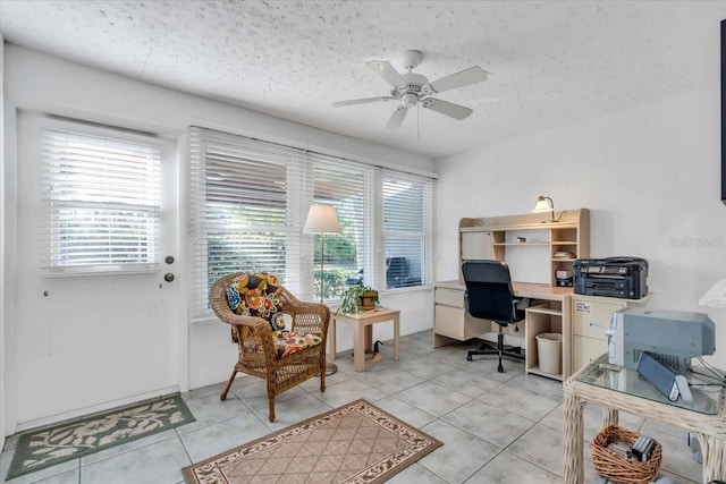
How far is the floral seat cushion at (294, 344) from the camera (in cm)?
256.4
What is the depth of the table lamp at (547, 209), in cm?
342.8
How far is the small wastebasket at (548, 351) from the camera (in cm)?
303.1
